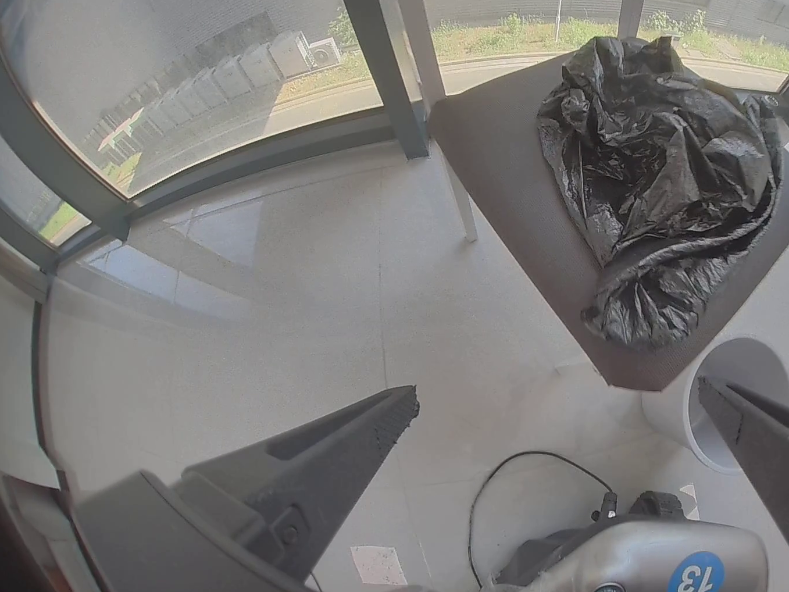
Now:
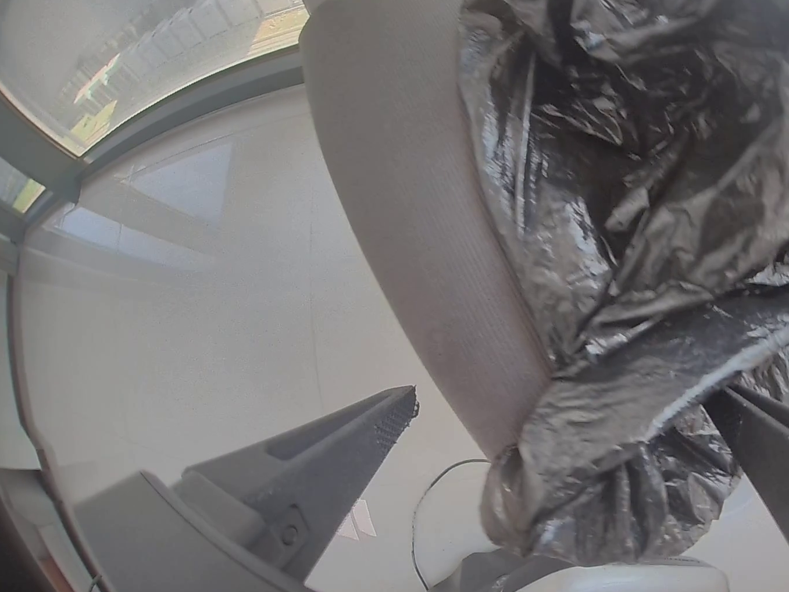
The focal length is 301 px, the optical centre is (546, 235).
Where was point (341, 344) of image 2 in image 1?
[408, 357]
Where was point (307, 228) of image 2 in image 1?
[375, 263]
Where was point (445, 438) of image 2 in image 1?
[500, 434]
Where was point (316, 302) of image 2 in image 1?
[386, 323]
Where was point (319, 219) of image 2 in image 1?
[386, 256]
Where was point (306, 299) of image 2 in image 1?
[376, 322]
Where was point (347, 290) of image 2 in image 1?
[413, 312]
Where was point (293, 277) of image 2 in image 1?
[364, 304]
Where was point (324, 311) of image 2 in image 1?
[393, 331]
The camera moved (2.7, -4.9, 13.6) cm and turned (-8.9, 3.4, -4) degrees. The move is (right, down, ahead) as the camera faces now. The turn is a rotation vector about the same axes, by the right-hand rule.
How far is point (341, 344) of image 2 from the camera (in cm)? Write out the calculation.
In image 1: (408, 357)
Lens distortion: too large to triangulate
Estimated depth ≈ 46.4 cm
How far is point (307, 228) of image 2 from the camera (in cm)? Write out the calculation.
In image 1: (375, 263)
Lens distortion: too large to triangulate
Estimated depth ≈ 50.0 cm
